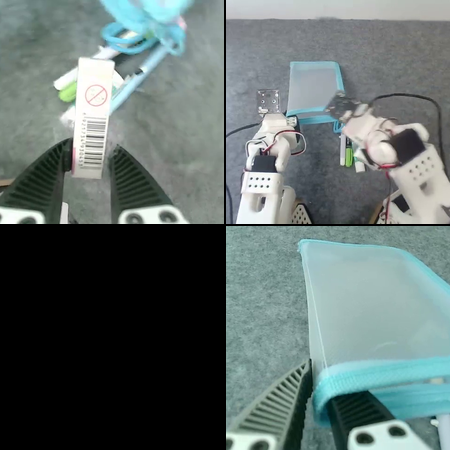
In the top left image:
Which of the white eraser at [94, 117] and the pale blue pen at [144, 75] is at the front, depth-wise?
The white eraser.
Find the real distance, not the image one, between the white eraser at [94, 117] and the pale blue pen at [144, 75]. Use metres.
0.151 metres.
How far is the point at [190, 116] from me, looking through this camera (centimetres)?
26.2 centimetres.
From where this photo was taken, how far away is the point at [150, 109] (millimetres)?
253 millimetres.
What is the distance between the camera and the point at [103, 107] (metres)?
0.103 metres.
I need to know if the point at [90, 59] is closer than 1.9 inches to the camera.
Nope.
